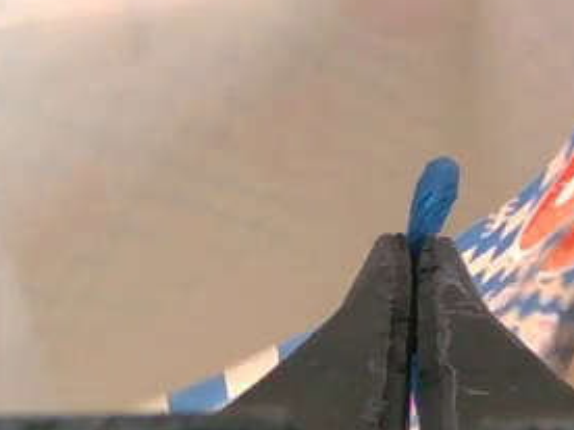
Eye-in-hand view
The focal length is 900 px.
Prompt: Note to self: check how much farther the spot at (109,28) is from the camera than the spot at (283,374).
Response: approx. 350mm

Prompt: From the camera, how far is the spot at (371,291)?
Response: approx. 117mm

Prompt: Measure the spot at (283,374) to the spot at (398,310), straight line.
Response: approx. 23mm

Prompt: For this image, determine the depth of the spot at (398,310).
Response: approx. 111mm

